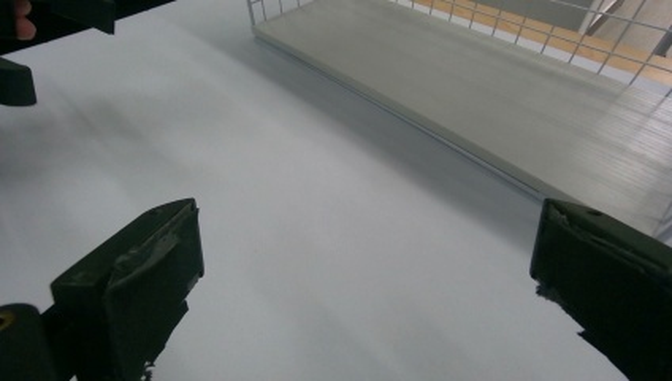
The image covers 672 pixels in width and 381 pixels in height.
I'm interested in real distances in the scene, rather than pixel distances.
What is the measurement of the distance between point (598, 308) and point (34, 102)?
24.4cm

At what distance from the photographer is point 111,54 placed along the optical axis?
378 millimetres

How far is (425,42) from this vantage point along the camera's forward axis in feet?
1.131

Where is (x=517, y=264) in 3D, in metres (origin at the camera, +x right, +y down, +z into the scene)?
(0.107, 0.044, 0.202)

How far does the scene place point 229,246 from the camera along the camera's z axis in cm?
21.6

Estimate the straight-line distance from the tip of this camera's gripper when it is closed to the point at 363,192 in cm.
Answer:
12.9

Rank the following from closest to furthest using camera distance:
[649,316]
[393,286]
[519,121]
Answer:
[649,316] → [393,286] → [519,121]

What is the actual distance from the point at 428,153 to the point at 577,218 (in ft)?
0.628

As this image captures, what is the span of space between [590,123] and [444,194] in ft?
0.426

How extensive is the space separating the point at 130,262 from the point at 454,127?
24.1 centimetres

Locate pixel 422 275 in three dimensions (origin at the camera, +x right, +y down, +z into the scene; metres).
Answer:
(0.050, 0.049, 0.200)

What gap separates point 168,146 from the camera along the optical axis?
27.7cm

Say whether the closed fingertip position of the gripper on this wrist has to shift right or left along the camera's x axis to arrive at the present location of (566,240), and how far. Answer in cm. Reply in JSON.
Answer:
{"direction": "right", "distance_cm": 4.3}

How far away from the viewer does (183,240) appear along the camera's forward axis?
0.256 feet

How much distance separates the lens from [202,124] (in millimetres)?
295

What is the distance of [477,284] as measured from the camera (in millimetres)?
195

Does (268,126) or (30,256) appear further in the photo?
(268,126)

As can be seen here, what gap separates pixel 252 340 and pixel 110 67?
337 mm

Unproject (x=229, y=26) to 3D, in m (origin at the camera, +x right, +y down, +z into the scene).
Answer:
(-0.128, -0.197, 0.413)

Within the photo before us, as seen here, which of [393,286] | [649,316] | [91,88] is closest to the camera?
[649,316]

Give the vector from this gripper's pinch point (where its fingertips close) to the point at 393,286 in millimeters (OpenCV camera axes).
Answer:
(24, 48, 84)

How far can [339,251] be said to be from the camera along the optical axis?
0.212m

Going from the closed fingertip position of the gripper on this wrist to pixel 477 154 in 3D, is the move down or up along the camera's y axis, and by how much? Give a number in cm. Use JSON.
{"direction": "up", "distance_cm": 3.2}

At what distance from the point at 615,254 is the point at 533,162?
18.7cm

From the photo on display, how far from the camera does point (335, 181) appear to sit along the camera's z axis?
248 millimetres

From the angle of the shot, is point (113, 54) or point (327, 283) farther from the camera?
point (113, 54)

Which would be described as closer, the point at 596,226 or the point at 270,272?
the point at 596,226
